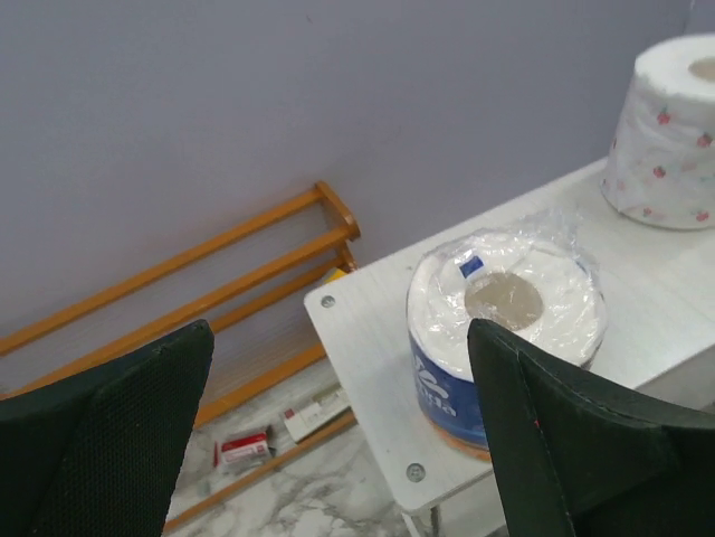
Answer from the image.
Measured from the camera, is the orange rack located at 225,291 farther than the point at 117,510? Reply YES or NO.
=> YES.
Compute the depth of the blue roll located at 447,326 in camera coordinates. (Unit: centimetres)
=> Around 23.1 centimetres.
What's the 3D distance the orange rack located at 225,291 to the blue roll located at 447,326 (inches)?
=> Around 12.8 inches.
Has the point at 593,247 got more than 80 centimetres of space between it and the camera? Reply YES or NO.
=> NO.
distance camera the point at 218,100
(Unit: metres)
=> Around 0.449 metres.
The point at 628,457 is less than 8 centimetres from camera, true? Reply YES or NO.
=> YES.
